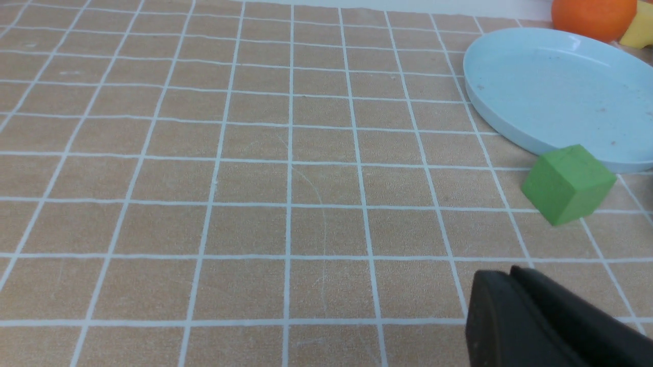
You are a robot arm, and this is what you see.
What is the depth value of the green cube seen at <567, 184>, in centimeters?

26.6 centimeters

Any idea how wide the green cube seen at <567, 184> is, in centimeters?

4.9 centimeters

